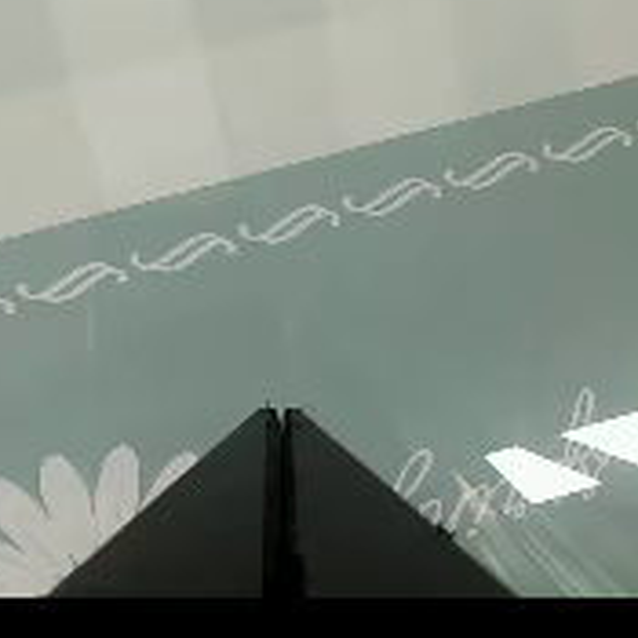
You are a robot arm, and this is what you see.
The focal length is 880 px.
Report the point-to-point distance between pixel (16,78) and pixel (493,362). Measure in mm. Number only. 184
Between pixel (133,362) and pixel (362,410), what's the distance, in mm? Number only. 81
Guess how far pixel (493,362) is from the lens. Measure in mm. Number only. 315
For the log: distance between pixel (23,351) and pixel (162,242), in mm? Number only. 55
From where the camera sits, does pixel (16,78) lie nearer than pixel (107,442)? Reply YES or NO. YES
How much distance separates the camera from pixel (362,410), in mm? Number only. 307
